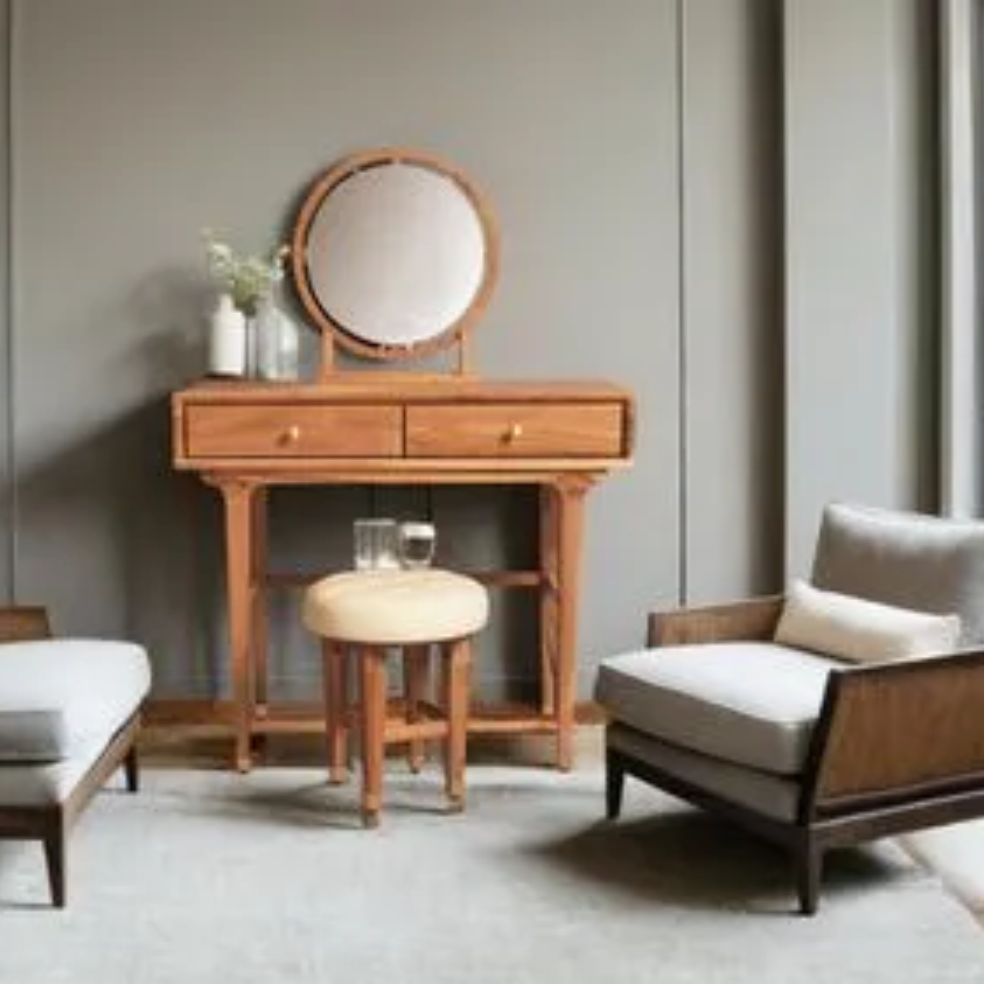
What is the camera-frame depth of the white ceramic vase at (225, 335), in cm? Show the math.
Edge pixels: (229, 295), (226, 377)
Physical size across the line of sight ≈ 22.9 cm
Apparent size = √((229 − 226)² + (377 − 295)²) = 82 px
Focal length ≈ 1790 px
Depth = focal length × physical size ÷ apparent size = 1790 × 22.9 ÷ 82 = 499.9 cm
